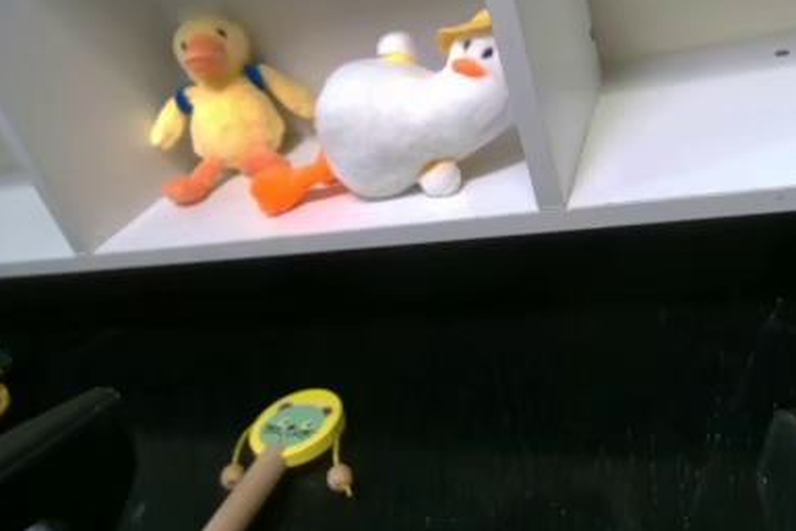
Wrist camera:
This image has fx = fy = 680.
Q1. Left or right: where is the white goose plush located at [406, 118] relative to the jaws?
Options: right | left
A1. left

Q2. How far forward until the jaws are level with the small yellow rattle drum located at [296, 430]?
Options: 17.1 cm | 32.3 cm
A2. 17.1 cm

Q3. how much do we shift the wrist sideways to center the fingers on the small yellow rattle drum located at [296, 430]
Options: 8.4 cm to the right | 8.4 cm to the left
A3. 8.4 cm to the left

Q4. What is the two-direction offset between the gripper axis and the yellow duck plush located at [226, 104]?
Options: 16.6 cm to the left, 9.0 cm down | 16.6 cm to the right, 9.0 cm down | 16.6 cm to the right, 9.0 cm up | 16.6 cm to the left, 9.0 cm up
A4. 16.6 cm to the left, 9.0 cm down

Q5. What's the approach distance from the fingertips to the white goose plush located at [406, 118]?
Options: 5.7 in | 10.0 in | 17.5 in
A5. 10.0 in

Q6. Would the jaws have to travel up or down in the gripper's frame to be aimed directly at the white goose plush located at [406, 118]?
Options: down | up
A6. down

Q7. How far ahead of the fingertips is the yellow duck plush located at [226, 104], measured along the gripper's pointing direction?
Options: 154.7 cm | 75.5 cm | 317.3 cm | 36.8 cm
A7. 36.8 cm

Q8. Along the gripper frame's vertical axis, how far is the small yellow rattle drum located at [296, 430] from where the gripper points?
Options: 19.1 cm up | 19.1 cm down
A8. 19.1 cm down

